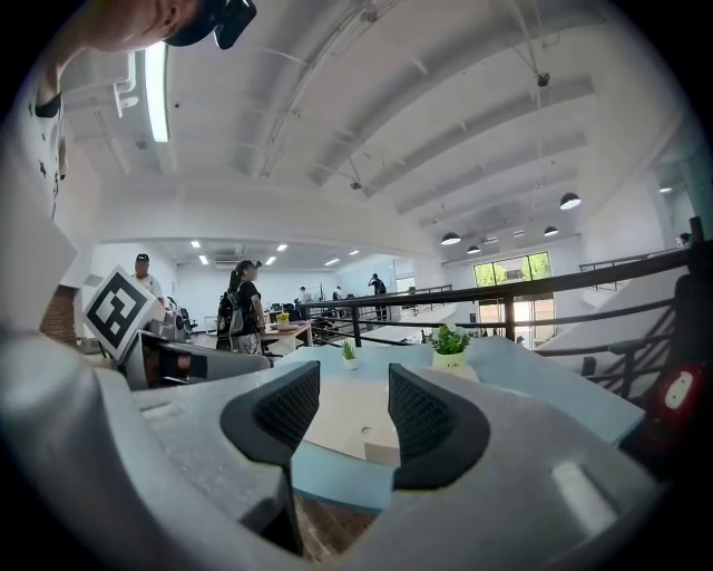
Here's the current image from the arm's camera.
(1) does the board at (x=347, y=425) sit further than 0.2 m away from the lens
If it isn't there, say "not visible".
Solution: Yes
